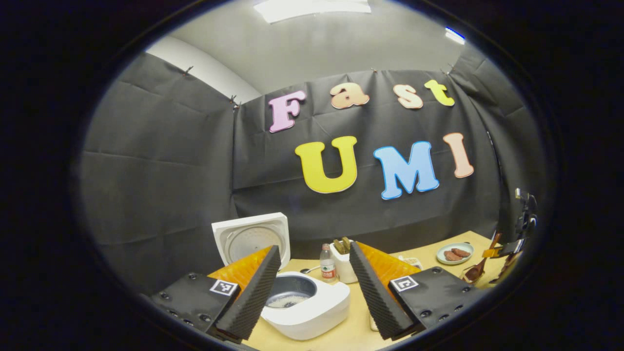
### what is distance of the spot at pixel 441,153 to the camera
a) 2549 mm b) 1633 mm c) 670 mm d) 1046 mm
c)

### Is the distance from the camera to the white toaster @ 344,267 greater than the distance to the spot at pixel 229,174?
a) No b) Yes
a)

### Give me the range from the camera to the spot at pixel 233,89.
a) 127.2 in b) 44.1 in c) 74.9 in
c)

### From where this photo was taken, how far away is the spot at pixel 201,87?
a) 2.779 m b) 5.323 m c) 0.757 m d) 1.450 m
c)

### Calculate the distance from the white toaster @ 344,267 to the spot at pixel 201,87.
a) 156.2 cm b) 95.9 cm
a)

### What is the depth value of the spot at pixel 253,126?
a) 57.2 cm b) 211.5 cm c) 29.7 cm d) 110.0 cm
d)

